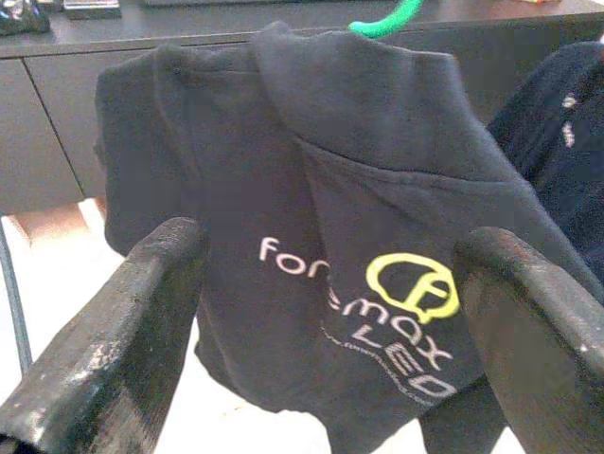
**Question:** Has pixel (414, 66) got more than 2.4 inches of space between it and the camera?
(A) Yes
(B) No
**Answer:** A

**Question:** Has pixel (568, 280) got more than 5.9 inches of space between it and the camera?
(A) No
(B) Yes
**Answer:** A

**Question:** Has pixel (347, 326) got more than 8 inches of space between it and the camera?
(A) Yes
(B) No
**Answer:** A

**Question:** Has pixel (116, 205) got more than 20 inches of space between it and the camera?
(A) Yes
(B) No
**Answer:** B

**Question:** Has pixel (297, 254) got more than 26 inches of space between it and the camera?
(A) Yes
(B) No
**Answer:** B

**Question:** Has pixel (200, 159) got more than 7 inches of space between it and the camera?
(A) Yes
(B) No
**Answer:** A

